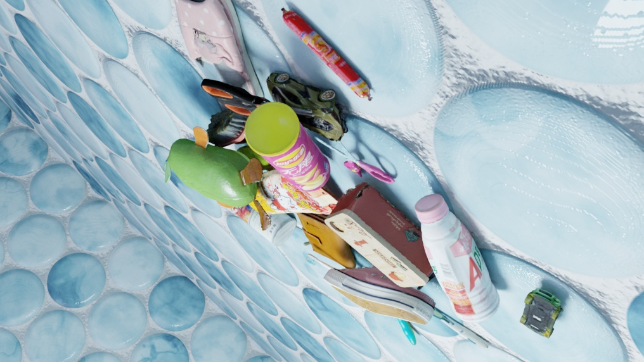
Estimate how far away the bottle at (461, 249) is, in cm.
79.2
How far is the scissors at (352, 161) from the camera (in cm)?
81.0
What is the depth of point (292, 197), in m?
0.998
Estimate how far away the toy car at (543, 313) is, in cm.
75.7
